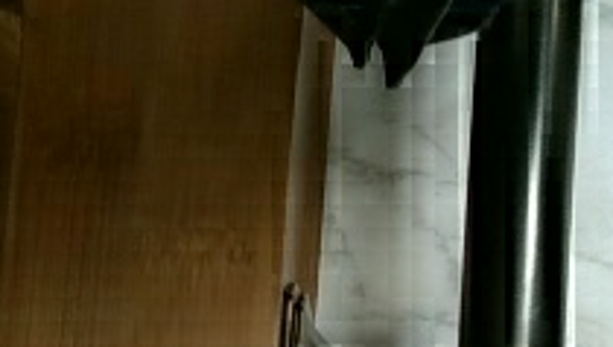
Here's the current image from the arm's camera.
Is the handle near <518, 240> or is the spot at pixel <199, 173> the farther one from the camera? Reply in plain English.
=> the handle near <518, 240>
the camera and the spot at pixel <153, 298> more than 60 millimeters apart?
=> Yes.
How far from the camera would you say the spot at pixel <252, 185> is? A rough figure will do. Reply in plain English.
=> Around 156 millimeters.
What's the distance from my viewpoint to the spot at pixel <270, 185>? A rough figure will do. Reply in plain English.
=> Maybe 156 millimeters.
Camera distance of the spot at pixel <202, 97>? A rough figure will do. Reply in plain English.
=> About 159 millimeters from the camera.
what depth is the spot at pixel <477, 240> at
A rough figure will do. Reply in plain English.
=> Roughly 203 millimeters from the viewpoint.
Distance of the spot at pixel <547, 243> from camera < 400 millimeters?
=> Yes.
